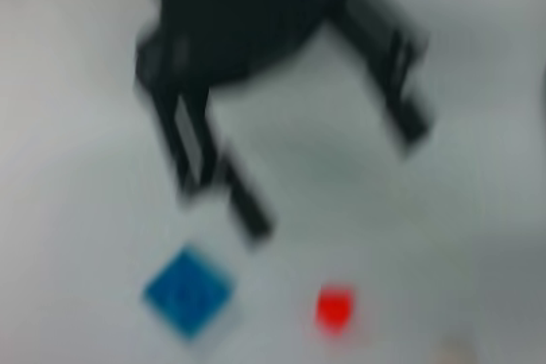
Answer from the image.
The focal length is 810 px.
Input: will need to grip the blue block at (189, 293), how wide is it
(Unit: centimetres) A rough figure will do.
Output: 3
